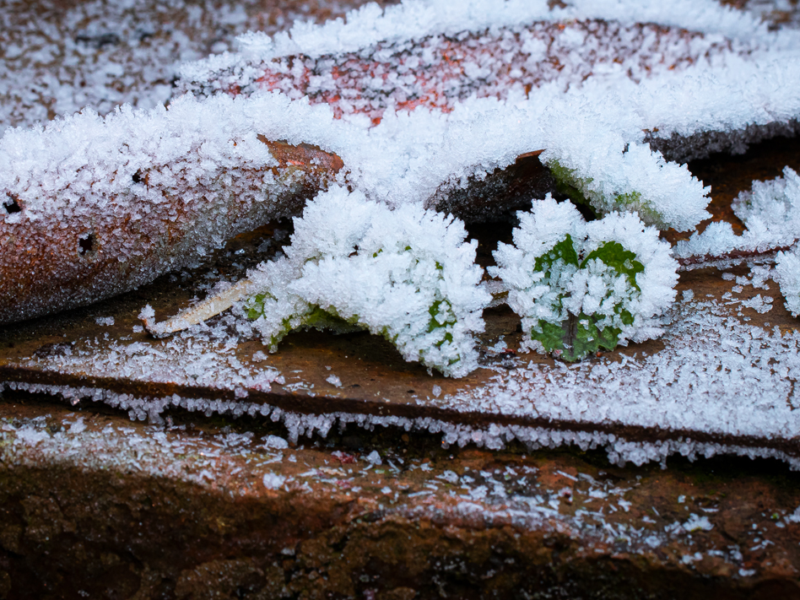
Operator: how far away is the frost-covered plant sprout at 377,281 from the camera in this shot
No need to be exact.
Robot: about 0.21 meters
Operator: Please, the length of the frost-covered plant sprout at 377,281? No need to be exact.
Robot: about 0.04 meters
